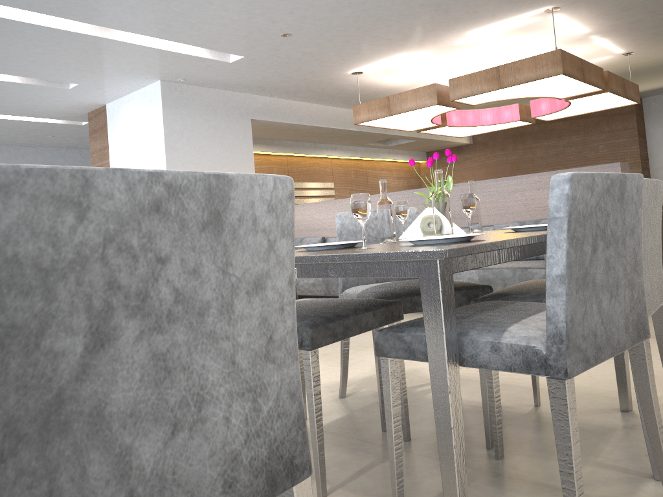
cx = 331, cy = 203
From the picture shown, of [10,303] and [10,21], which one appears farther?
[10,21]

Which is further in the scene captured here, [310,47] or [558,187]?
[310,47]

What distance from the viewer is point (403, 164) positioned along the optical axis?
38.7 feet

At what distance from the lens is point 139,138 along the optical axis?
6651mm

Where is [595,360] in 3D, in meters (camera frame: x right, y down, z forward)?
(0.52, 0.31, 1.12)

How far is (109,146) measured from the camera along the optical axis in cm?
715

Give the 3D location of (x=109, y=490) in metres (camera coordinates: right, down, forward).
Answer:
(-0.20, 0.26, 0.51)

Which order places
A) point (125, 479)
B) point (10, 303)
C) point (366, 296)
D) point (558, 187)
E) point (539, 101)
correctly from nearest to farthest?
point (10, 303)
point (125, 479)
point (558, 187)
point (366, 296)
point (539, 101)

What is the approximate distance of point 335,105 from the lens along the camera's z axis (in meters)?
8.36

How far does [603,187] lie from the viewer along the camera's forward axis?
1147 mm

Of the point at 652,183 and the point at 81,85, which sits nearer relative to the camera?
the point at 652,183

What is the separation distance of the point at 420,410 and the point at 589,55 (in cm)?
597

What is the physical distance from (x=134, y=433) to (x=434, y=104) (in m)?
5.68

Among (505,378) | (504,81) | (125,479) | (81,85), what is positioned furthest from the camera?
(81,85)

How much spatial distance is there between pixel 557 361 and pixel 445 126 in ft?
21.3

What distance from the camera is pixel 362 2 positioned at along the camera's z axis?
4612 mm

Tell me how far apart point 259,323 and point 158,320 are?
0.46ft

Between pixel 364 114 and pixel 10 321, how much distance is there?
6.25m

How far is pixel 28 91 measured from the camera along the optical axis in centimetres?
635

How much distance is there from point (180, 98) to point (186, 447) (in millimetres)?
6292

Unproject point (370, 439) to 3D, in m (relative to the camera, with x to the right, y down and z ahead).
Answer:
(0.13, 0.77, 1.87)

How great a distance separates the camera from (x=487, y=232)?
205cm

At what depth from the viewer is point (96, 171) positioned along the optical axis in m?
0.50
